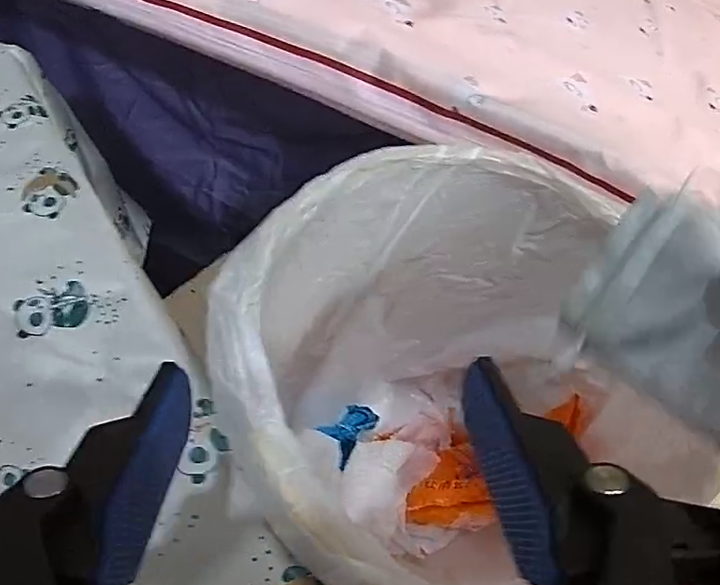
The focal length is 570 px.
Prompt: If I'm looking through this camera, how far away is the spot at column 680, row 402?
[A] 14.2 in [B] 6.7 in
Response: B

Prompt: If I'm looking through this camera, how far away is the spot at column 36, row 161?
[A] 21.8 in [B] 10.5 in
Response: B

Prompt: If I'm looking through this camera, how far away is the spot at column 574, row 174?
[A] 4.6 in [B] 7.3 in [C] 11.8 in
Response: C

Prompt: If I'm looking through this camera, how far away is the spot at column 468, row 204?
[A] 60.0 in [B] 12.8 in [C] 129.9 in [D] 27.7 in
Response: B

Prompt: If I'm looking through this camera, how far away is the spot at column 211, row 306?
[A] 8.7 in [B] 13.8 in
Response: A

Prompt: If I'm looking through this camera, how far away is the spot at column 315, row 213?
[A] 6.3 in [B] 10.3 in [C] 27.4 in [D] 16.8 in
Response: B

